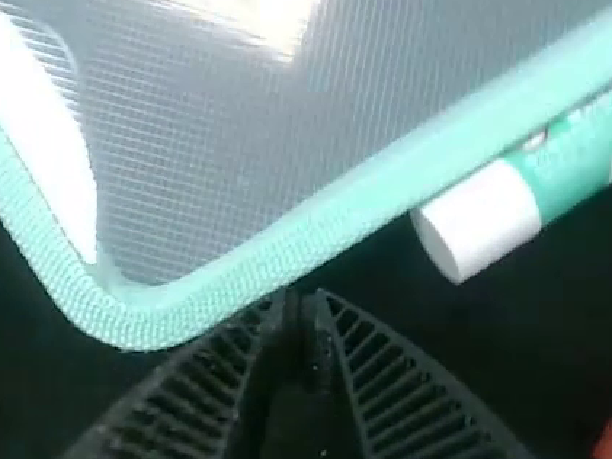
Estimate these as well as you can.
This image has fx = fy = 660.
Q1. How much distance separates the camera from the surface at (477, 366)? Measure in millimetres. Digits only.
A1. 147

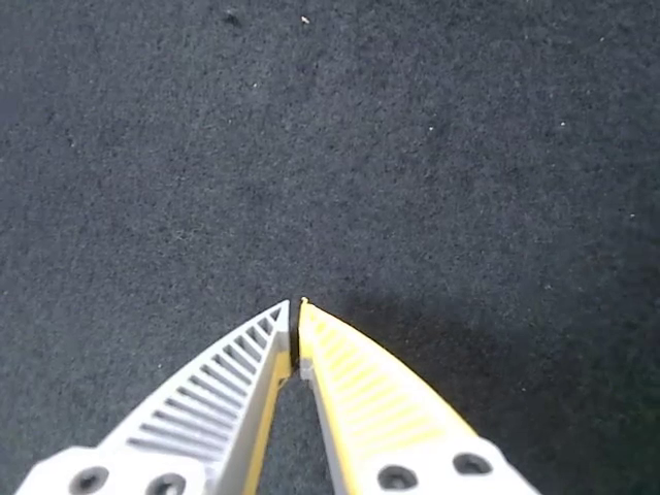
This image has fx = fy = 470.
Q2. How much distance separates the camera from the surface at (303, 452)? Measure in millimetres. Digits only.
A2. 142

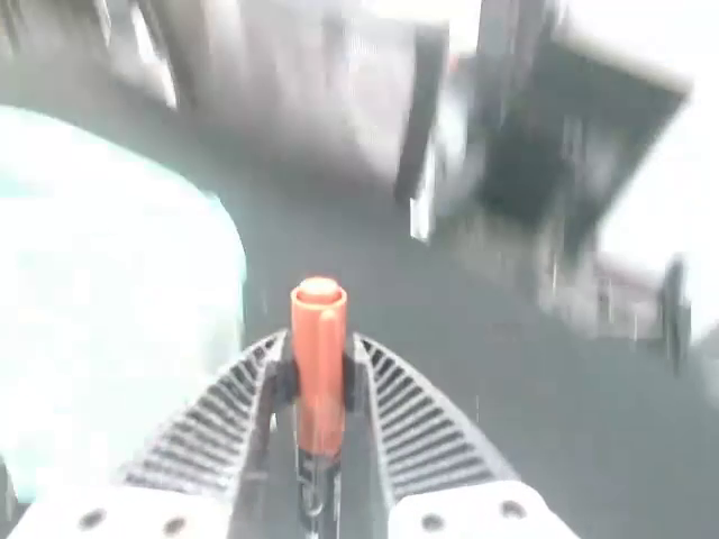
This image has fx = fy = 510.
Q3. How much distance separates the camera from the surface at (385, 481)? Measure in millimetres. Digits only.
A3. 82

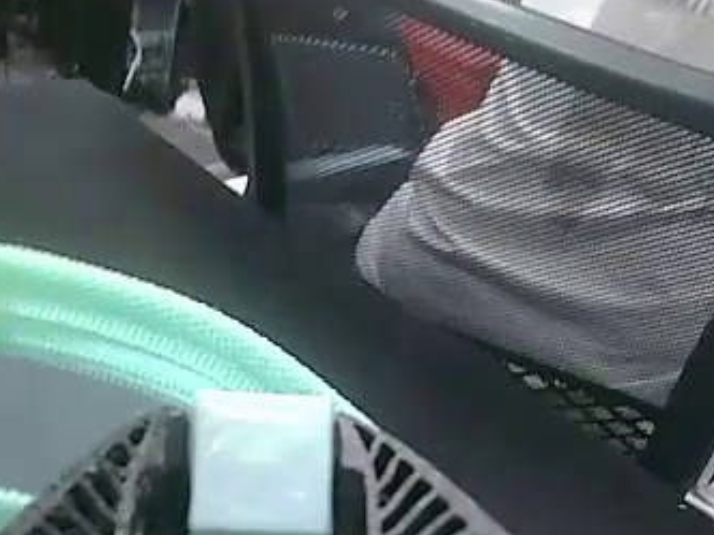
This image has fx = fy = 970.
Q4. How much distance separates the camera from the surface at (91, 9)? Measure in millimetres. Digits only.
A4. 2062

